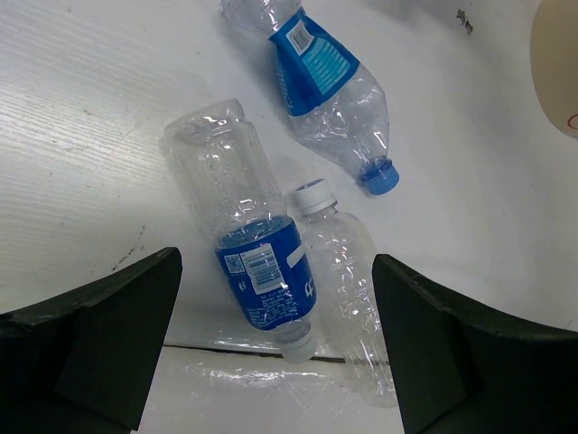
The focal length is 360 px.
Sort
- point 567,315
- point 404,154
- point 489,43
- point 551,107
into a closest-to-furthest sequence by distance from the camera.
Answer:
point 404,154, point 489,43, point 551,107, point 567,315

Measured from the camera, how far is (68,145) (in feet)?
0.81

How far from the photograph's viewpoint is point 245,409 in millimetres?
311

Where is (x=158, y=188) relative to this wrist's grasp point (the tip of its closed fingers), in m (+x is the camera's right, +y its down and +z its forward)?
(-0.094, -0.041, 0.123)

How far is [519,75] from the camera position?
1.425ft

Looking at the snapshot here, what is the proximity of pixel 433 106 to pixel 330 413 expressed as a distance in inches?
13.22

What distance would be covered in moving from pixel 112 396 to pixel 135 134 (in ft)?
0.69

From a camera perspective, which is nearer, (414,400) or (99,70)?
(414,400)

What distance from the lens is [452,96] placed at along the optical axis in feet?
1.28

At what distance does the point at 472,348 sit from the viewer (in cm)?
6.9

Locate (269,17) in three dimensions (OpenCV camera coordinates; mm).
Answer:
(-13, -134, 233)

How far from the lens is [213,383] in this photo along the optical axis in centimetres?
29.9

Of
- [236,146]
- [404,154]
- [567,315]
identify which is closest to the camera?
[236,146]

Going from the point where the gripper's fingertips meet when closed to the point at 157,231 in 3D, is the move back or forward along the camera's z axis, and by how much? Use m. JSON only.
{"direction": "forward", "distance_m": 0.125}

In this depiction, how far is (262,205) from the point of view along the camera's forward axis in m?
0.31

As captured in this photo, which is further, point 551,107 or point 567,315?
point 567,315

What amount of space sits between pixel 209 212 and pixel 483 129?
1.097 ft

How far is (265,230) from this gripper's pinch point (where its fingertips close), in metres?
0.10

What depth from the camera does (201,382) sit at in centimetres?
29.4

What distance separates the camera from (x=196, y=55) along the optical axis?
276 millimetres

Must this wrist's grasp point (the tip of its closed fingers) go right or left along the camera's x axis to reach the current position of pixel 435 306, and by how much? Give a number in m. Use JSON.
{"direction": "right", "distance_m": 0.042}

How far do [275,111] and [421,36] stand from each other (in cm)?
18.9

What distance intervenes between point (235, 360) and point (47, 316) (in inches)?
9.86

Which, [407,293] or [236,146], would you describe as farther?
[236,146]

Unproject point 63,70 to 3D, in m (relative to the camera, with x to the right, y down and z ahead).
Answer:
(-0.155, -0.103, 0.241)

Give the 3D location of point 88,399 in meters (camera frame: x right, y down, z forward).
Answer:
(-0.048, 0.043, 0.083)

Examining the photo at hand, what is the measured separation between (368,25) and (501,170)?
0.24m
